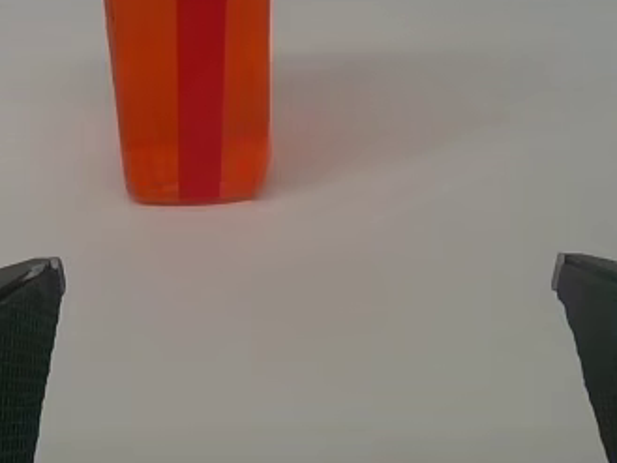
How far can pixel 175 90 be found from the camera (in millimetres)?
196

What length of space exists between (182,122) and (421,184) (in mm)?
71

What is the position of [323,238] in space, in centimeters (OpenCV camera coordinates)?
(0.3, 0.2, 19.7)

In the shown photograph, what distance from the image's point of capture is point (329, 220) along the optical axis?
0.663 feet

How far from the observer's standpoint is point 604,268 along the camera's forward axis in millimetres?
94

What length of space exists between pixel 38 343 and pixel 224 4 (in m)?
0.123

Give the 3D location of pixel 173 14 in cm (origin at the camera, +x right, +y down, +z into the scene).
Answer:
(-3.5, -5.6, 18.6)

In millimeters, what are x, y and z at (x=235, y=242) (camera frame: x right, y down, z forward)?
(-19, 3, 193)

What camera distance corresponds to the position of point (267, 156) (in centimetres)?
21.6

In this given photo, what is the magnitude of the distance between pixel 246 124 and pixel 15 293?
0.428 feet

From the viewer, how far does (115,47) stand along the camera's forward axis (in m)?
0.192

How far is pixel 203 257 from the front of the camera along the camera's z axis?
188mm

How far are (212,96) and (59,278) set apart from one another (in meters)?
0.109

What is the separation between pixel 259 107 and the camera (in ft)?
0.675

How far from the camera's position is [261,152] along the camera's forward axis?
0.215 meters

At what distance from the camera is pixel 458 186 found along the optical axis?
0.713 ft
